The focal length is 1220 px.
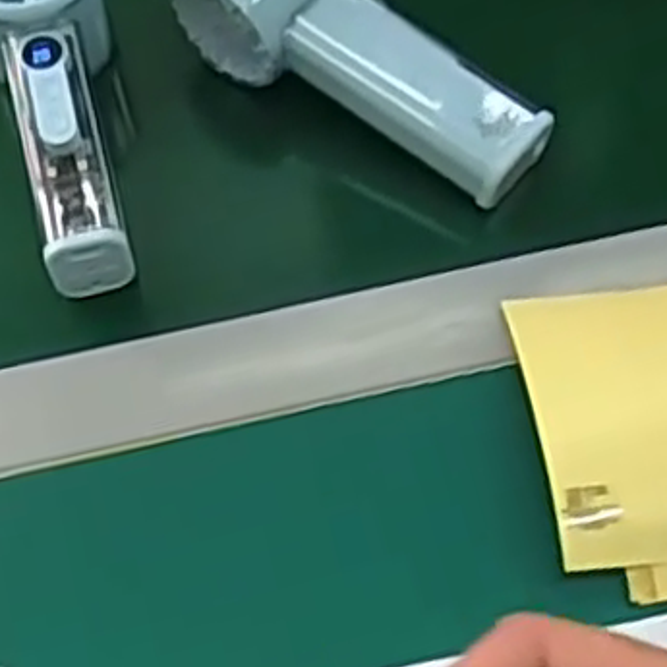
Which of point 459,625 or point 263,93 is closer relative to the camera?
point 459,625

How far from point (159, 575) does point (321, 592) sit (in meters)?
0.060

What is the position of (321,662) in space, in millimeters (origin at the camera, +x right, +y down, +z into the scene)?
(-5, 115, 433)

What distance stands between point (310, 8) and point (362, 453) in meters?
0.171

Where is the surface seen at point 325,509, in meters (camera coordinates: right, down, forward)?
(-0.003, 0.062, 0.437)

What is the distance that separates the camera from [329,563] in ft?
1.433

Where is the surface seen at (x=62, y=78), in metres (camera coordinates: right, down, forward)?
(-0.100, -0.095, 0.443)

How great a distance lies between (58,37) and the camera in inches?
18.10

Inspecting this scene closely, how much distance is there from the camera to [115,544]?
0.445m

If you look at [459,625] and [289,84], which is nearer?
[459,625]

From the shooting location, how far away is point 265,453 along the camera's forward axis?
0.445 m

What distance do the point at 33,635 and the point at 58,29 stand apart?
227mm

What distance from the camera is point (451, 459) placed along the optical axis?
42.4 cm

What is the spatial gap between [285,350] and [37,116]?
125 millimetres

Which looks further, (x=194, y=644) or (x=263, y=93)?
(x=263, y=93)

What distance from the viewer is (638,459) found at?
40.2cm

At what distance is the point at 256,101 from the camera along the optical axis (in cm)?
49.3

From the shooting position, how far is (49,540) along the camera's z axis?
17.45 inches

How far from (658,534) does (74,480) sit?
204mm

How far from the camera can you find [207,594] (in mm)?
442

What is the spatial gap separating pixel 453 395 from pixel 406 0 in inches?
24.13
